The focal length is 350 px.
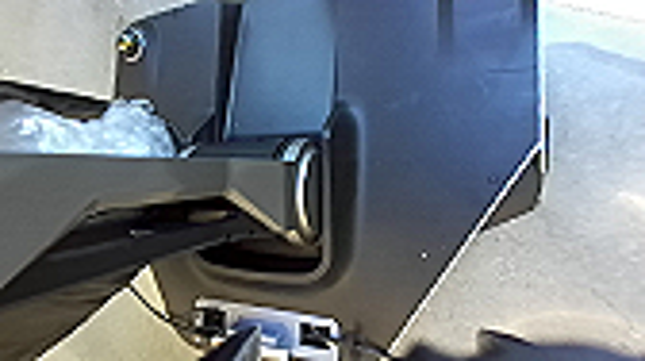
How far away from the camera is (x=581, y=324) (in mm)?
601

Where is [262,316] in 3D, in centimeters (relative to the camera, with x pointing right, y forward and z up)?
(-8.0, 47.4, -18.6)

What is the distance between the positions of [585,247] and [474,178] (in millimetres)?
362

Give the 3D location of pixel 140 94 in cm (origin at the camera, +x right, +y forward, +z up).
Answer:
(-30.2, 57.8, 14.4)

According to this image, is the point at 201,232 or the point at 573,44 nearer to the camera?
the point at 201,232

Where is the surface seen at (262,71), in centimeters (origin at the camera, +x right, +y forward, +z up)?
(-9.2, 54.1, 17.1)

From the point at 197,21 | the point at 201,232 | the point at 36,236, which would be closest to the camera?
the point at 36,236

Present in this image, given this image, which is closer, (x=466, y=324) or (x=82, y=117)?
(x=82, y=117)

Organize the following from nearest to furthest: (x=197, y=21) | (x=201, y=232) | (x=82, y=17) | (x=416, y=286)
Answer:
1. (x=201, y=232)
2. (x=416, y=286)
3. (x=197, y=21)
4. (x=82, y=17)

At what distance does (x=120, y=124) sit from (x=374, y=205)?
0.289 metres

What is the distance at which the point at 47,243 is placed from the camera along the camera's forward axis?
0.595 ft

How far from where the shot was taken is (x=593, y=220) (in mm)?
584

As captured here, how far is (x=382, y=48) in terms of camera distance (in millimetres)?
438

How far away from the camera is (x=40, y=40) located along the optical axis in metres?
0.974

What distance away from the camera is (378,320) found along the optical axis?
414mm

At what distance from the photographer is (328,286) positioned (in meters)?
0.435

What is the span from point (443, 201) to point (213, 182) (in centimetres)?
25.4

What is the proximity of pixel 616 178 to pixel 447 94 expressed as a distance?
0.388 metres

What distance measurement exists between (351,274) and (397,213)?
94 millimetres

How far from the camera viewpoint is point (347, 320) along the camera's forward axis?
42.7cm

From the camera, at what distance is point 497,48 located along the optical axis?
388 mm

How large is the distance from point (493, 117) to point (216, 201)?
30.9 centimetres

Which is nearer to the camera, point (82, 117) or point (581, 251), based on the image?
point (82, 117)
